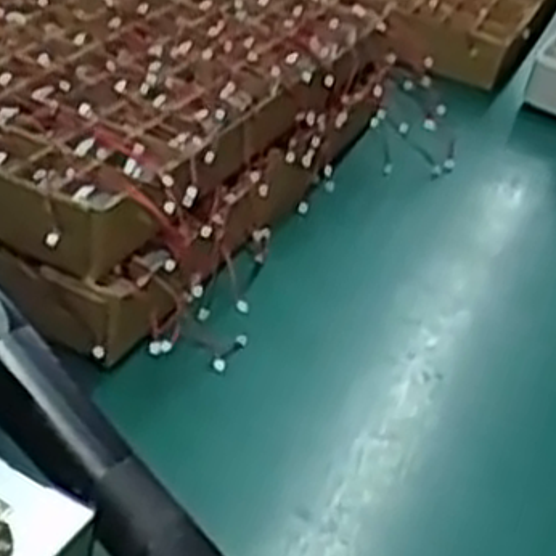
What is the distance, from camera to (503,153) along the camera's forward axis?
966 mm

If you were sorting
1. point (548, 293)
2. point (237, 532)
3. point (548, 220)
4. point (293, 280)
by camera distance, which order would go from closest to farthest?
point (237, 532), point (293, 280), point (548, 293), point (548, 220)

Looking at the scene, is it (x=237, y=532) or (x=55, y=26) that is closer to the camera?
(x=237, y=532)

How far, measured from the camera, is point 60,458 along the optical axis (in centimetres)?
50.0

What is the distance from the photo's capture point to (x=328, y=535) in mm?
575

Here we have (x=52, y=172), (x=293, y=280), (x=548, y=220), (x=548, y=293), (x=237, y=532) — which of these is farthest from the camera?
(x=548, y=220)

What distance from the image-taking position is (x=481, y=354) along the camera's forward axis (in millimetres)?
727

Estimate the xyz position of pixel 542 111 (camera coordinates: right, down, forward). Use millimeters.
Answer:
(215, -136, 1013)

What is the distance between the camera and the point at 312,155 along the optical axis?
0.805 metres

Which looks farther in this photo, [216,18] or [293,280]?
[216,18]

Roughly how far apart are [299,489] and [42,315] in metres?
0.157

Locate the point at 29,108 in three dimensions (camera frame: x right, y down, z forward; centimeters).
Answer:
(-13.7, -9.4, 66.7)

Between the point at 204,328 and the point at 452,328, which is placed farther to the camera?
the point at 452,328

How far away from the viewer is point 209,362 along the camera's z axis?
0.628 m

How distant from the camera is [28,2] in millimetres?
789

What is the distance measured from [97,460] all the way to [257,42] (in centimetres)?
38.6

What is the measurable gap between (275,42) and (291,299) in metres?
0.189

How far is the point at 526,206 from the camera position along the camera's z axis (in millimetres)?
911

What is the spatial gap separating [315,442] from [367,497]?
4.1 cm

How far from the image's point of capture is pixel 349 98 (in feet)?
2.811

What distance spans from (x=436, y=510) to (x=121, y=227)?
20.4 centimetres

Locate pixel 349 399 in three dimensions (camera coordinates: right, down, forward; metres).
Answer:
(0.037, 0.063, 0.655)

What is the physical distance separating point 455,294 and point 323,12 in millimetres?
233
